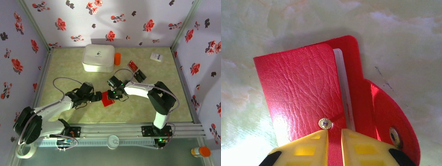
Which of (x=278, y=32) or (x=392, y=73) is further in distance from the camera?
(x=278, y=32)

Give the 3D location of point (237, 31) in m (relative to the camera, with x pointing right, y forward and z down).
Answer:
(-0.091, 0.127, -0.050)

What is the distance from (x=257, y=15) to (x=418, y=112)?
0.145 meters

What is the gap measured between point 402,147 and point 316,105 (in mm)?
54

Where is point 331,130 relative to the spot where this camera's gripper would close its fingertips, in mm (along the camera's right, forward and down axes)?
(-2, 1, -4)

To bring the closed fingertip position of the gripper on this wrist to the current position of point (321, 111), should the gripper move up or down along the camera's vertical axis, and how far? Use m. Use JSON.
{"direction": "up", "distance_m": 0.017}

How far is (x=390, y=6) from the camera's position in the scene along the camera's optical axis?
77 millimetres

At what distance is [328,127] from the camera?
0.093m

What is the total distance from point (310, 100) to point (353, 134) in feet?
0.117

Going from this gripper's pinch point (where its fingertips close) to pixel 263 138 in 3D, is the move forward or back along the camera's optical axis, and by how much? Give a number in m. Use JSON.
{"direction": "forward", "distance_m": 0.059}

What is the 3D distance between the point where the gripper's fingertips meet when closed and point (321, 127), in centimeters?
1.1

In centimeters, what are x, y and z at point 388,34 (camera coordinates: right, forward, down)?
(3.4, 8.1, -2.9)

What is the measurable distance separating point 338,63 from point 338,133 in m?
0.048

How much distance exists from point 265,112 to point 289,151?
3.53 inches

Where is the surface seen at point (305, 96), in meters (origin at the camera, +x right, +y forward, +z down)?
(-0.018, 0.093, 0.009)

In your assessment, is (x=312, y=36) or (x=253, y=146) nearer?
(x=312, y=36)

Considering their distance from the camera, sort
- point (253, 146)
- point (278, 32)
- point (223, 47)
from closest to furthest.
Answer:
point (278, 32)
point (223, 47)
point (253, 146)

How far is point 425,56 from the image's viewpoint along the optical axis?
0.251ft

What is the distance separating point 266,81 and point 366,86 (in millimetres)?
75

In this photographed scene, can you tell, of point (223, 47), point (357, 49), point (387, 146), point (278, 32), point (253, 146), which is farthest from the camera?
point (253, 146)

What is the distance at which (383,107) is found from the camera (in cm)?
7.7

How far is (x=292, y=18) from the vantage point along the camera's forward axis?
0.102 meters

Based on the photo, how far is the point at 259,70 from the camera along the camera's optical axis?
0.103 meters

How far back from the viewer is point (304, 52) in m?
0.086

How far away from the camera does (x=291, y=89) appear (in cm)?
9.6

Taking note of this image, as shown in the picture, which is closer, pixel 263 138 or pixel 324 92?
pixel 324 92

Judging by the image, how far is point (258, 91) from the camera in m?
0.136
